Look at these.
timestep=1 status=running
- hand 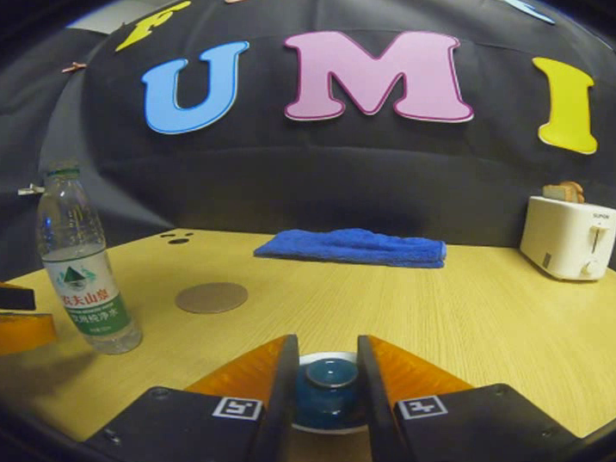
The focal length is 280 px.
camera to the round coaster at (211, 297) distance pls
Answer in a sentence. The estimated depth of the round coaster at (211, 297) from the camera is 36.6 cm.
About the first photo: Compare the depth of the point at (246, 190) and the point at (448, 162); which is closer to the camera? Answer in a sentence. Comparing how far the point at (246, 190) and the point at (448, 162) are from the camera, the nearer is the point at (448, 162).
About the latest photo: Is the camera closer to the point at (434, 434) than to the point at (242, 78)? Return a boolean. True
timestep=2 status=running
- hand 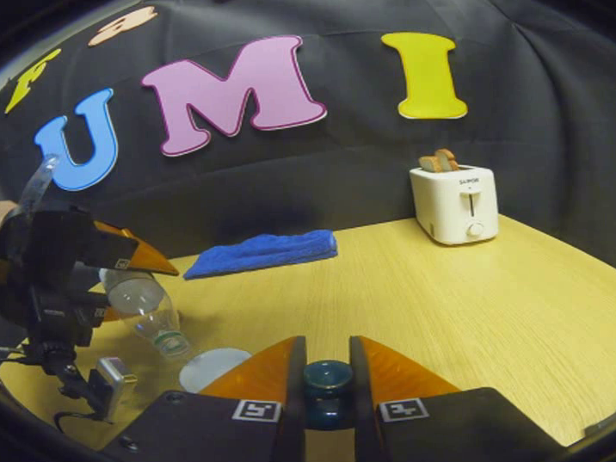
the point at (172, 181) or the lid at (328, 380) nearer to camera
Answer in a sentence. Checking the point at (172, 181) against the lid at (328, 380), the one with less depth is the lid at (328, 380).
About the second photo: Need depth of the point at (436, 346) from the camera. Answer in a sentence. From where the picture was taken, the point at (436, 346) is about 25.1 cm away.
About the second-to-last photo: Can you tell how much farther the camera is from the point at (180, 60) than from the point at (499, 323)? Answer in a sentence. How much farther the point at (180, 60) is than the point at (499, 323) from the camera: 31.7 cm.
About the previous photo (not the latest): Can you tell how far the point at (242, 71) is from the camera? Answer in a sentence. The camera is separated from the point at (242, 71) by 55.7 cm.
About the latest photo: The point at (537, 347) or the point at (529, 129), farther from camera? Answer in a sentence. Comparing the point at (529, 129) and the point at (537, 347), the more distant object is the point at (529, 129).
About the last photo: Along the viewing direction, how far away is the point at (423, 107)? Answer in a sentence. The point at (423, 107) sits 53.6 cm from the camera.
